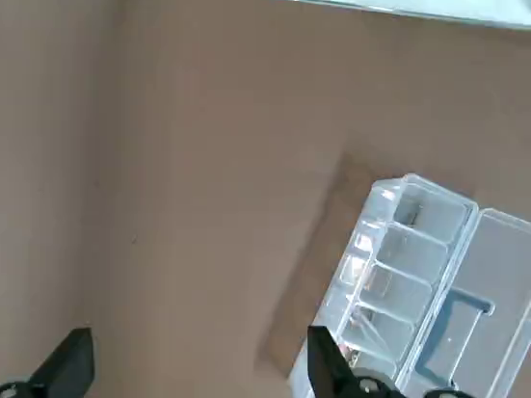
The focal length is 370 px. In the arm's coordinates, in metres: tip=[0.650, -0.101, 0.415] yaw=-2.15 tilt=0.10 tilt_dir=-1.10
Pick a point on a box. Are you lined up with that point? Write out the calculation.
Box: pixel (411, 275)
Spot straight below the gripper: (205, 227)
Gap right in the picture: about 0.279 m
Gap up in the picture: about -0.063 m
Picture right, in the arm's axes = (cos(yaw), sin(yaw)) = (cos(-2.15), sin(-2.15)) = (-0.547, -0.837)
Picture up, in the arm's axes = (-sin(yaw), cos(yaw)) = (0.837, -0.547)
Move = gap right * picture right + gap up * picture up = 0.279 * (-0.547, -0.837) + (-0.063) * (0.837, -0.547) = (-0.205, -0.199) m
New position = tip + move = (0.650, -0.101) + (-0.205, -0.199) = (0.445, -0.300) m
Length of the move = sqrt((-0.205)^2 + (-0.199)^2) = 0.286 m
Lined up (within 0.02 m)? 0.286 >= 0.02, so no
